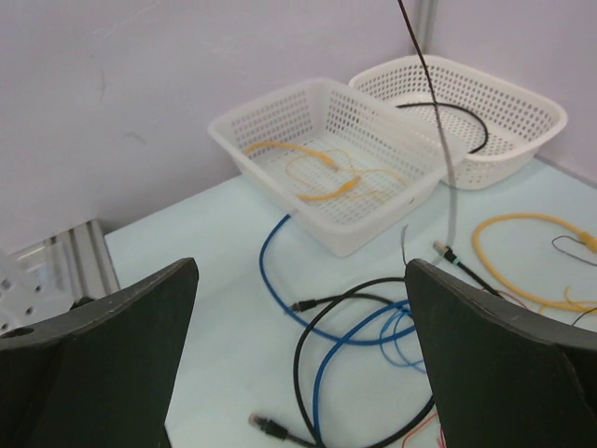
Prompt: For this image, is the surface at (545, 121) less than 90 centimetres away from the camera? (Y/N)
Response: Y

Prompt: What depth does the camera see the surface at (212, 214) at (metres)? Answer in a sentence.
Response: From the lens, the surface at (212, 214) is about 0.613 metres away.

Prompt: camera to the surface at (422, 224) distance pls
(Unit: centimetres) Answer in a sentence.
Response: The distance from the camera to the surface at (422, 224) is 55.7 centimetres.

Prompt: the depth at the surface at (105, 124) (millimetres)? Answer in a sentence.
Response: Seen from the camera, the surface at (105, 124) lies at a depth of 550 millimetres.

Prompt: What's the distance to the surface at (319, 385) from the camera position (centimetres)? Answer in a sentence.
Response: In camera coordinates, the surface at (319, 385) has a depth of 40.3 centimetres.

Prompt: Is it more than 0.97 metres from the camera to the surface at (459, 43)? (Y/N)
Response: N

